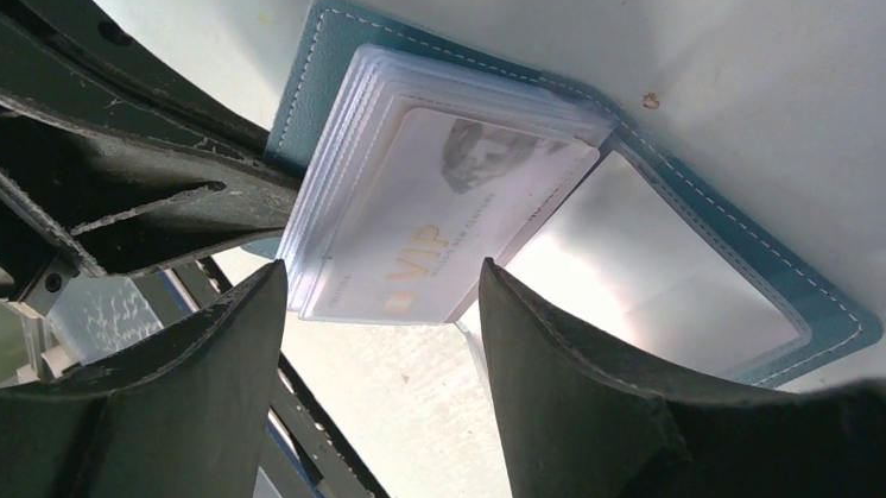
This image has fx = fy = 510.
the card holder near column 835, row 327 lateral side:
right
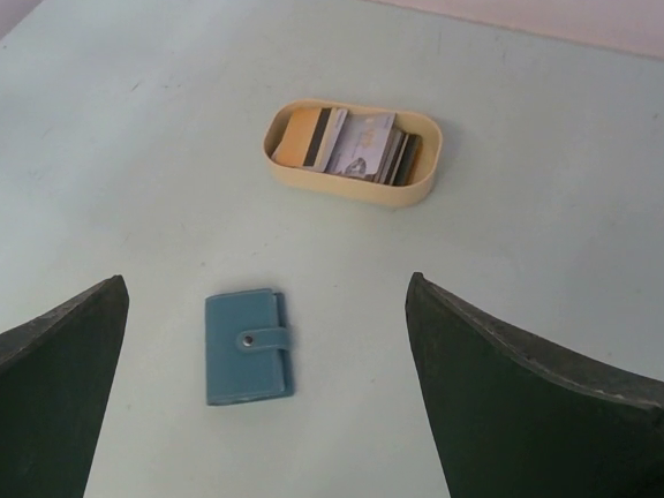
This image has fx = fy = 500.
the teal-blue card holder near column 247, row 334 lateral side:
left
